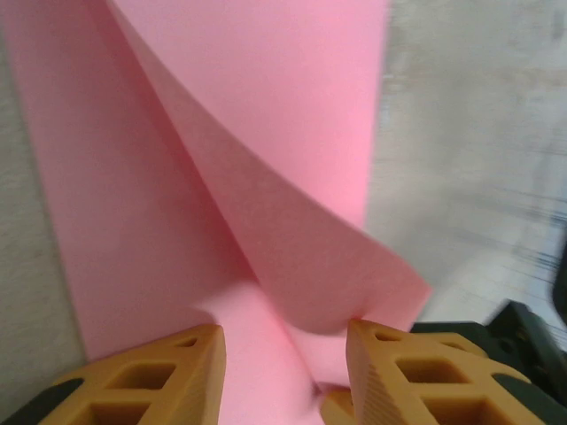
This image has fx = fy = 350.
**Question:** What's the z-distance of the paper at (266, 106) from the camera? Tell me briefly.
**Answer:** Measured from the camera, the paper at (266, 106) is 3.4 inches away.

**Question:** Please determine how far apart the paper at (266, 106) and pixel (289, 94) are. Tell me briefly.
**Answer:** Between the paper at (266, 106) and pixel (289, 94), the distance is 0.3 inches.

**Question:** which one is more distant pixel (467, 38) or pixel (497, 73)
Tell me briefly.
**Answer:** Out of pixel (467, 38) and pixel (497, 73), the one further from the camera is pixel (497, 73).

